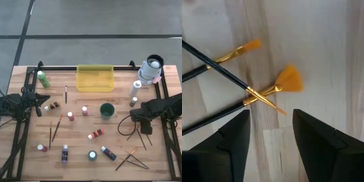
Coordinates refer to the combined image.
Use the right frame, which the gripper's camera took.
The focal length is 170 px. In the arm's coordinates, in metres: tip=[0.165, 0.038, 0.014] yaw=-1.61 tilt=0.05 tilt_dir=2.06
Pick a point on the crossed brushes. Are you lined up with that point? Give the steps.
Crossed brushes: at (259, 96)
Spot straight below the gripper: (273, 100)
Offset right in the picture ≈ -0.012 m
Offset up in the picture ≈ 0.004 m
Picture right, in the arm's axes = (cos(yaw), sin(yaw)) = (cos(-1.61), sin(-1.61)) = (-0.039, -0.999)
Picture up, in the arm's axes = (-sin(yaw), cos(yaw)) = (0.999, -0.039)
Move = offset right × picture right + offset up × picture up = -0.012 × (-0.039, -0.999) + 0.004 × (0.999, -0.039) = (0.004, 0.012) m
New position = tip + move = (0.165, 0.038) + (0.004, 0.012) = (0.169, 0.050) m
Distance to move = √(0.004² + 0.012²) = 0.013 m
Lined up (within 0.02 m)? 0.013 < 0.02, so yes
